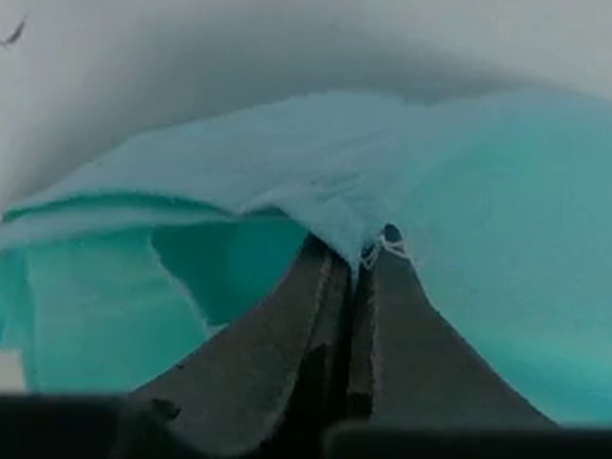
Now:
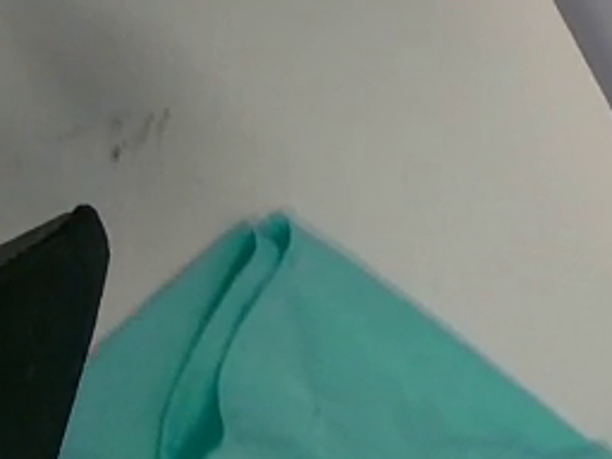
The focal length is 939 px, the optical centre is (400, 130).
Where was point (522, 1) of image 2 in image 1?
out of view
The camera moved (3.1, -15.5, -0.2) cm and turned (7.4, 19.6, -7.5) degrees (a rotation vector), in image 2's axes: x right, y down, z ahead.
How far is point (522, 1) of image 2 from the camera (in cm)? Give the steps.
Match in image 1: out of view, so can't triangulate
Depth by eye ≈ 41.3 cm
